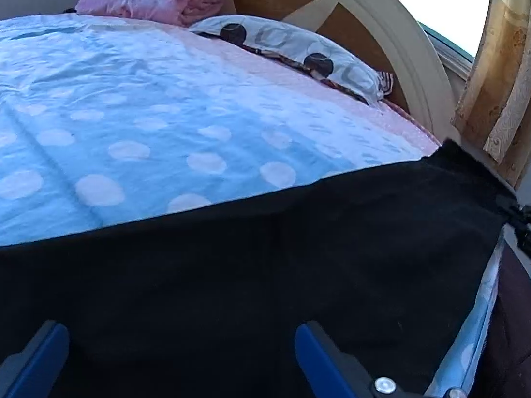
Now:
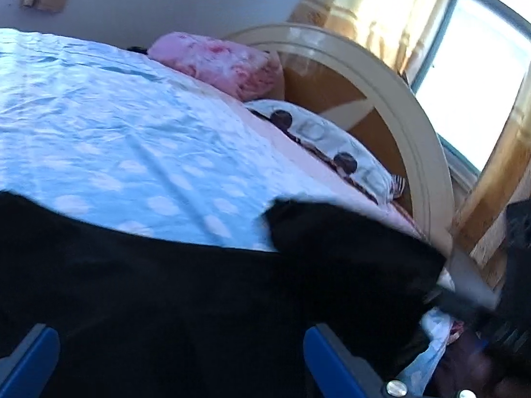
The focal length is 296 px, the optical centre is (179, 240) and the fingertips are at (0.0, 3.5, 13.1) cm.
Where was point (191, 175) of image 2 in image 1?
[81, 122]
